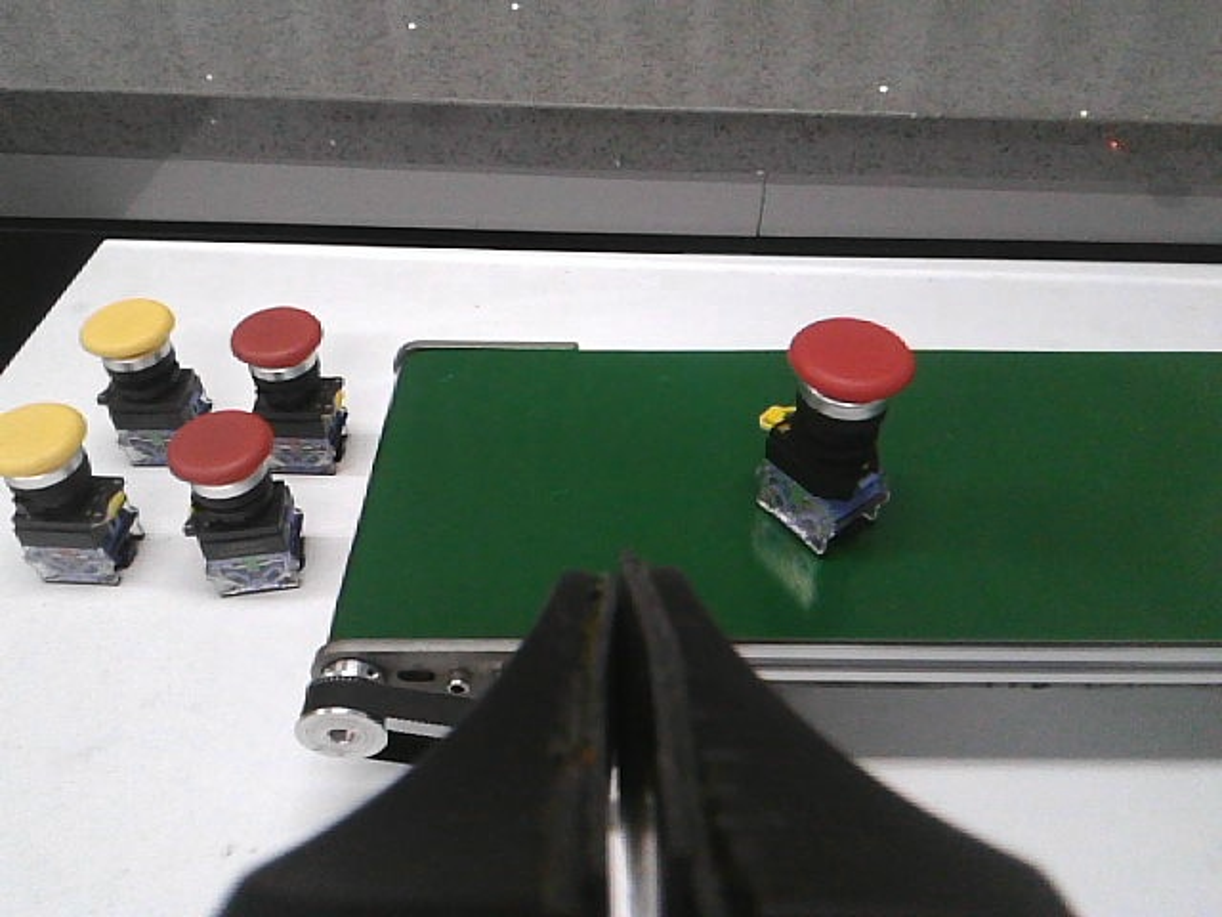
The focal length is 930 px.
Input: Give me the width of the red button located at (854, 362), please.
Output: 3.8 cm
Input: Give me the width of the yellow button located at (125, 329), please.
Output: 3.6 cm
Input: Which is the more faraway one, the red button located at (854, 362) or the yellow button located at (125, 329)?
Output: The yellow button
